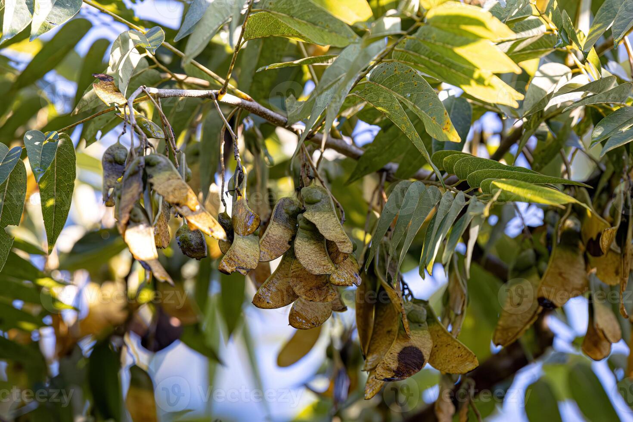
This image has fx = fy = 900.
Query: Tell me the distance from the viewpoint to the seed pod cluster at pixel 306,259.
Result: The range from the camera to the seed pod cluster at pixel 306,259 is 539mm.
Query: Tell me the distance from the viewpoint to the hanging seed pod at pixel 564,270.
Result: The range from the camera to the hanging seed pod at pixel 564,270 is 683mm.
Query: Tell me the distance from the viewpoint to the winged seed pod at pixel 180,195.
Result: The range from the camera to the winged seed pod at pixel 180,195 is 476mm.
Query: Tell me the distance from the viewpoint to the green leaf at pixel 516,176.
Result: The range from the camera to the green leaf at pixel 516,176 is 552mm.
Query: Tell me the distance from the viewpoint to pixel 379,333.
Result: The range from the camera to pixel 379,333 is 607mm.
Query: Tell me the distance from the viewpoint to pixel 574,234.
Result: The range from the camera to pixel 574,234 is 695mm.
